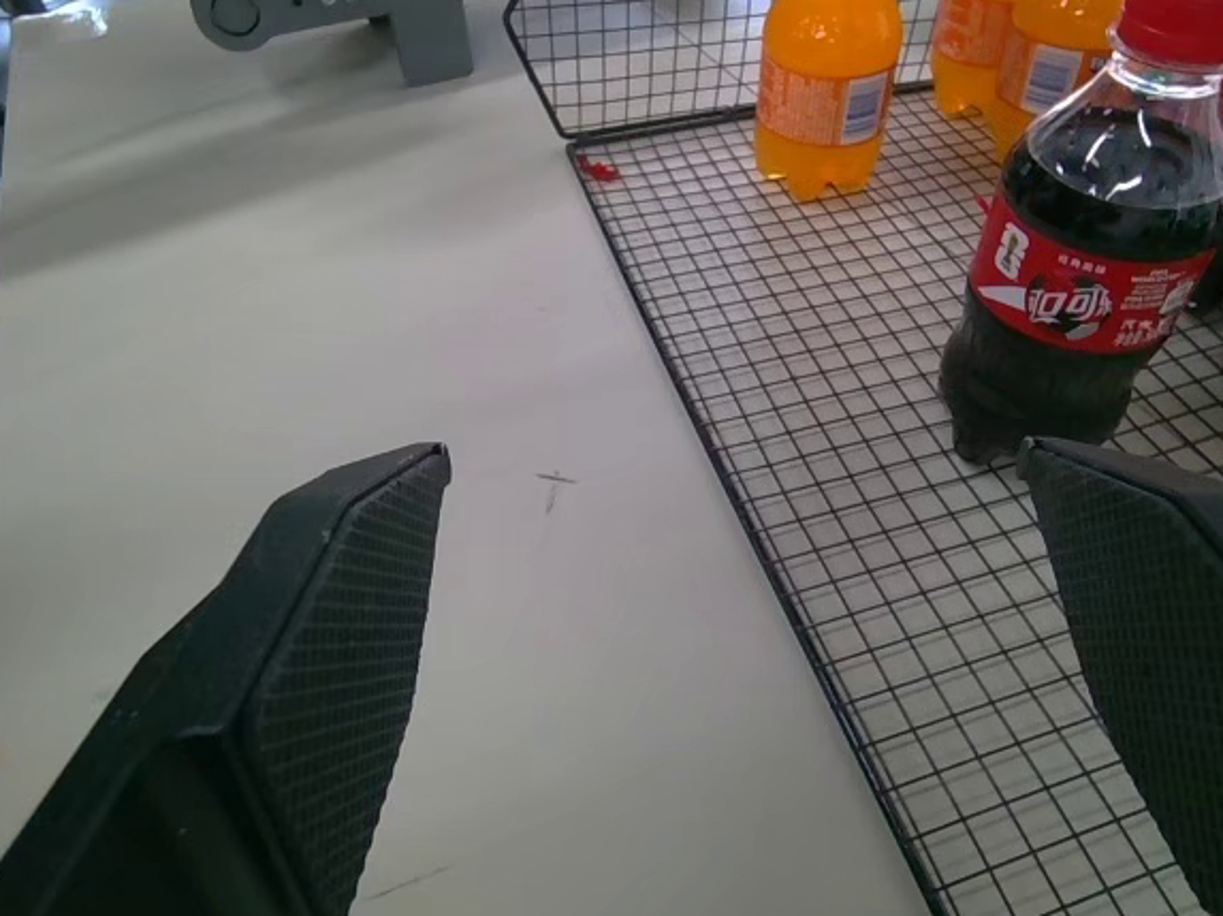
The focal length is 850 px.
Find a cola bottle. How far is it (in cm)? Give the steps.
Location: (1087, 270)
Opposite edges: (1002, 173), (1210, 257)
Span in pixels = √((1210 − 1002)² + (257 − 173)²) = 224 px
Physical span ≈ 6.1 cm
Depth = focal length × physical span ÷ span in pixels = 850 × 6.1 ÷ 224 = 23.1 cm
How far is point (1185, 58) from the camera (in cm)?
20.7
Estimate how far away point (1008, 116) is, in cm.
40.8
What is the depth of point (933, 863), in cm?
20.6
